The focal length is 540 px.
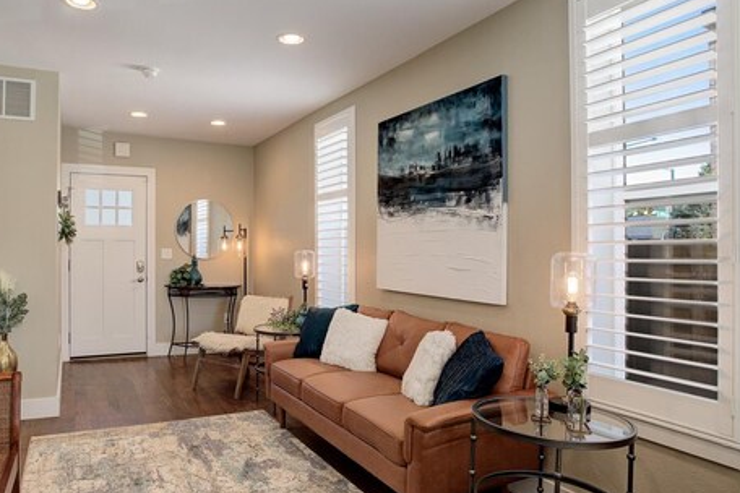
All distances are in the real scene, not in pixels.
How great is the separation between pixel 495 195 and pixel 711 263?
3.79ft

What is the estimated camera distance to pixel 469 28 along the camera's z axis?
130 inches

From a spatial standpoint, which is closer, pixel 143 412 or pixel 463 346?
pixel 463 346

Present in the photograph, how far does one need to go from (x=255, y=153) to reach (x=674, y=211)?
5.34 m

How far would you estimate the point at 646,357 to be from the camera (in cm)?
235

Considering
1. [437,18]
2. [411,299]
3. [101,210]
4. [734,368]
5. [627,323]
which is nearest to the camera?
[734,368]

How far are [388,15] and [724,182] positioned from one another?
6.16 ft

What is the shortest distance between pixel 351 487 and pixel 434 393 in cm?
69

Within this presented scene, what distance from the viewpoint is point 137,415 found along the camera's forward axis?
392 cm

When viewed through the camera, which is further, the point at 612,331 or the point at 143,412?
the point at 143,412

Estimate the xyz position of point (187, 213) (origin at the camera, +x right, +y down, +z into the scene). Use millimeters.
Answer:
(-2248, -408, 6407)

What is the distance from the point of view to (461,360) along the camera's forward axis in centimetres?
276

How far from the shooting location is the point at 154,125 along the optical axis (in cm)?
563

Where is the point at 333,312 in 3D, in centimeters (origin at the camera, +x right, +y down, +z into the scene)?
(-28, 50, 405)

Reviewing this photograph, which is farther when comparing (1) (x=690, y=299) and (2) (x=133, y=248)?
(2) (x=133, y=248)

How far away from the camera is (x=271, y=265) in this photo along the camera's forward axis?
6.15 meters

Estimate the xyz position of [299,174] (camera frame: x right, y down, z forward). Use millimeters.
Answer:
(-741, -746, 5514)

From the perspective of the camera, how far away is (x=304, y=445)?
3470mm

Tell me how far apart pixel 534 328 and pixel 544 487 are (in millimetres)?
777

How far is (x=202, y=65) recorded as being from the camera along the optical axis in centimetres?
379

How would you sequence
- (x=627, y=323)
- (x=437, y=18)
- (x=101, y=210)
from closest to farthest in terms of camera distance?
(x=627, y=323), (x=437, y=18), (x=101, y=210)

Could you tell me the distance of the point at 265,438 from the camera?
355cm

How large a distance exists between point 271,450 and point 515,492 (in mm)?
1444
